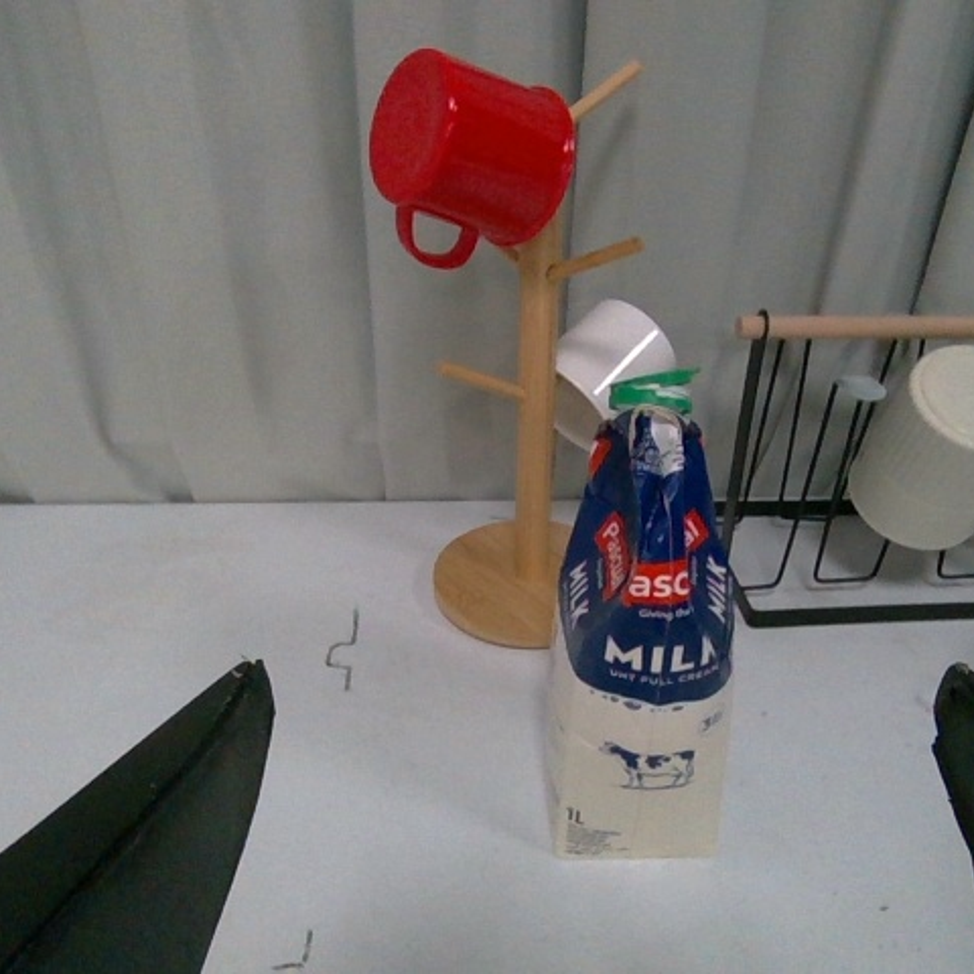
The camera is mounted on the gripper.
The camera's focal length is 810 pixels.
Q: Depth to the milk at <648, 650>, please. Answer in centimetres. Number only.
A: 28.0
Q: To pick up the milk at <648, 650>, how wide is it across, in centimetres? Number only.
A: 6.7
